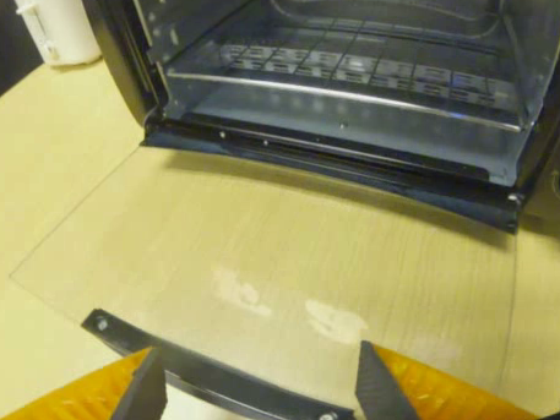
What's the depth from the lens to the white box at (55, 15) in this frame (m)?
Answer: Around 0.390 metres
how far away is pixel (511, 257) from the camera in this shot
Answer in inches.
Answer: Around 8.6 inches
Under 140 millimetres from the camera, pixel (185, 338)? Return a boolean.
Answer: False
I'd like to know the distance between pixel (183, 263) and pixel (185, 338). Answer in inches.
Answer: Around 2.3 inches
